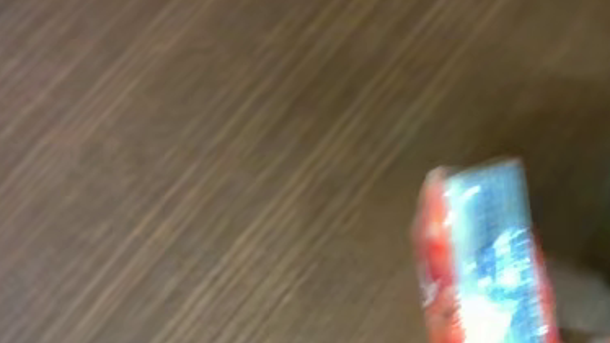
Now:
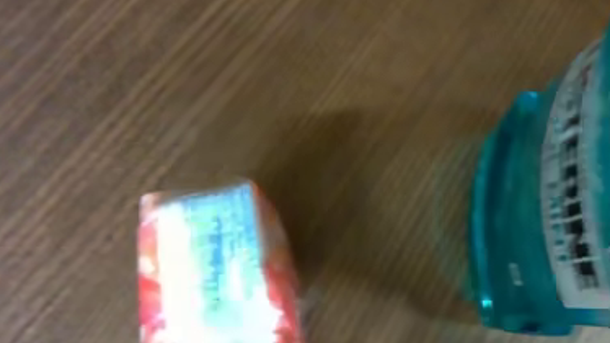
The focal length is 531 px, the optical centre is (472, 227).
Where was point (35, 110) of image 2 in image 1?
[287, 110]
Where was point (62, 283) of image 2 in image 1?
[311, 258]
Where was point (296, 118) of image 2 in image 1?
[500, 114]
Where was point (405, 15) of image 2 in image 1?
[592, 19]
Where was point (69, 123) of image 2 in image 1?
[313, 120]
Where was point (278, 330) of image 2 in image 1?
[540, 291]
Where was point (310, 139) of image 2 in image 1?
[513, 133]
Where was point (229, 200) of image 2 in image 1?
[498, 175]
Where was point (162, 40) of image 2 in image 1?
[385, 47]
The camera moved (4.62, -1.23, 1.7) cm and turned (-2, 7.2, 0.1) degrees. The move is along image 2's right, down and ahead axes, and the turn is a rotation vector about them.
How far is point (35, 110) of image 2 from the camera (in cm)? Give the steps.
Match in image 1: (287, 110)
Lens distortion: too large to triangulate
Depth ≈ 16.5 cm
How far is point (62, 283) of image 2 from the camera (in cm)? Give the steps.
Match in image 1: (311, 258)
Lens distortion: small
With the camera's turn undone = (311, 258) rotated by (2, -7.2, -0.1) degrees = (235, 241)
Shift in x = 235 − 62 = 173 px
Pixels from centre = 235 − 472 = -237 px
Depth = (focal length × move right − pixels from centre × move ahead) ÷ shift = (531 × 4.62 − (-237) × 1.7) ÷ 173 = (2453.22 − (-402.9)) ÷ 173 = 2856.12 ÷ 173 = 16.5 cm
